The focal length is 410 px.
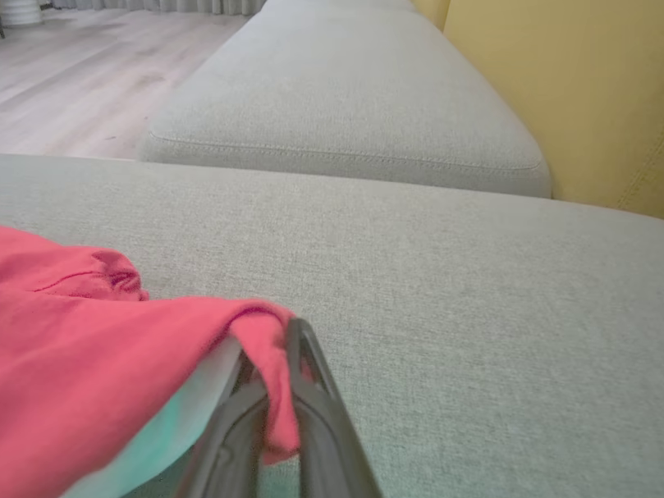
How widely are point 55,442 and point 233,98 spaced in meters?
0.540

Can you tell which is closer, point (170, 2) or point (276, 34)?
point (276, 34)

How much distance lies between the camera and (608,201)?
0.519m

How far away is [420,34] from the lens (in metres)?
1.022

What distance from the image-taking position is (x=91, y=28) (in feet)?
8.700

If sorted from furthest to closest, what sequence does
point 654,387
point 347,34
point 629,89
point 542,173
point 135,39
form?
point 135,39
point 347,34
point 542,173
point 629,89
point 654,387

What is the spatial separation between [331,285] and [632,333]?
17.1 centimetres

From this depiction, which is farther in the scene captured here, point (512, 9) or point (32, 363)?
point (512, 9)

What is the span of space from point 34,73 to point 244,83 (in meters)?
1.855

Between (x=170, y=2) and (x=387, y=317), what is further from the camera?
(x=170, y=2)

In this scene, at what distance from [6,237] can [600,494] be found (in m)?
0.289

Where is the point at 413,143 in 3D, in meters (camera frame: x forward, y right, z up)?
(0.533, 0.097, 0.127)

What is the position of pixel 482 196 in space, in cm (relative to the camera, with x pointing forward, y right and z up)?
(38.4, 13.0, 4.4)

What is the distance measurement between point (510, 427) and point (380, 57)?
723 millimetres

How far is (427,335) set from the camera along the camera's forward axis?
215 mm

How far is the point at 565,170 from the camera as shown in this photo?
57.6cm

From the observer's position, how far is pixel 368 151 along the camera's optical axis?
52.3 cm

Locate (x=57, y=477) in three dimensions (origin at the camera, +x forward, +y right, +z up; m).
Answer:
(0.100, -0.079, -0.066)

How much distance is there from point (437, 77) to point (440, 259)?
1.778ft

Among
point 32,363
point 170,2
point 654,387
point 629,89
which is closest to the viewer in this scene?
point 32,363

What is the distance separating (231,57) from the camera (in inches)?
29.75

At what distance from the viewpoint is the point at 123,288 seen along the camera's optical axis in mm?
173

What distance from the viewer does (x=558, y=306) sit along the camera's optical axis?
25.1cm
